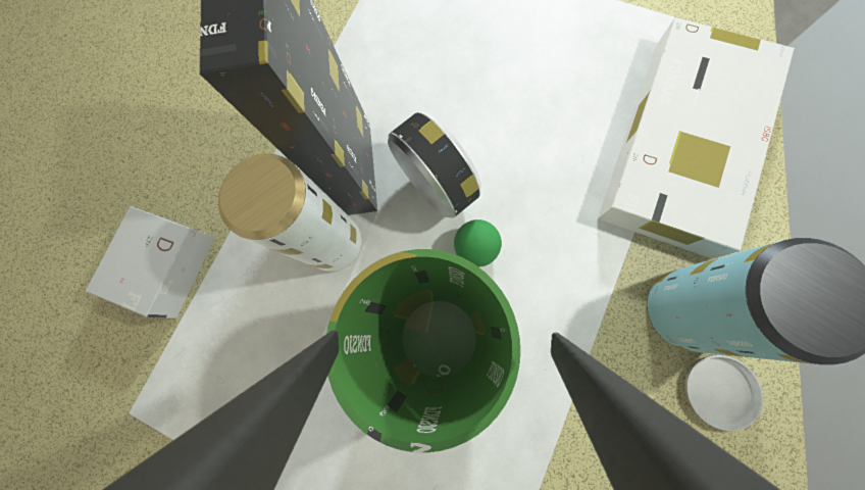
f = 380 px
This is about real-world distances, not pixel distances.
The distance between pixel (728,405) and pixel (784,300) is 14.5 cm.
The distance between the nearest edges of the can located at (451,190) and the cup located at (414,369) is 5.4 cm.
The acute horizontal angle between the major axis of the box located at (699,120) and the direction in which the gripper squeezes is 68 degrees.
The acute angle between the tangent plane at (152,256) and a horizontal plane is 0 degrees.
